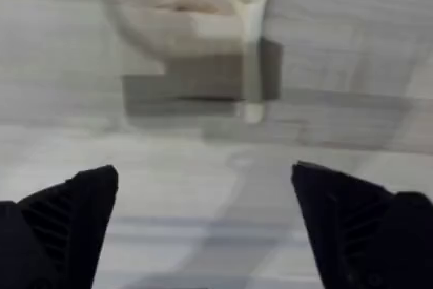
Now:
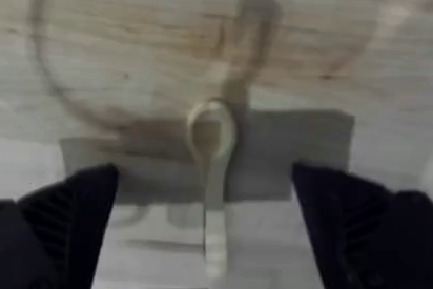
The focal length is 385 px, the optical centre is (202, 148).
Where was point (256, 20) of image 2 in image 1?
out of view
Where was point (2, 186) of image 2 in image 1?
[73, 50]
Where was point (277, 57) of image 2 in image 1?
out of view
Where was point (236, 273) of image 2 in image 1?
[270, 124]
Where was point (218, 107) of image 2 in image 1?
out of view
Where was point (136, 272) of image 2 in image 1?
[184, 128]
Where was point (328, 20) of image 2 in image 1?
out of view
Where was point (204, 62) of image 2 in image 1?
out of view
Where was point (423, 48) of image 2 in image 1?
out of view
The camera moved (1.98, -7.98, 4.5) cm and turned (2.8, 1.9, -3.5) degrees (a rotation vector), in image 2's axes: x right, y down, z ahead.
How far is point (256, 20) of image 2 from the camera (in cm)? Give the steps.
In image 1: out of view, so can't triangulate
Estimated depth ≈ 17.2 cm
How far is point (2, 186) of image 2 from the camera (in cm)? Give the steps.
In image 1: (73, 50)
Lens distortion: small
Corrected for the turn = (73, 50) rotated by (-2.8, -1.9, 3.5) degrees = (66, 61)
Shift in y = 61 - 186 = -125 px
Pixels from centre = 61 - 148 = -87 px
Depth = (focal length · move down - pixels from centre · move ahead) / shift = (385 · (-7.98) - (-87) · 4.5) / (-125) = (-3072.3 - (-391.5)) / (-125) = -2680.8 / (-125) = 21.4 cm
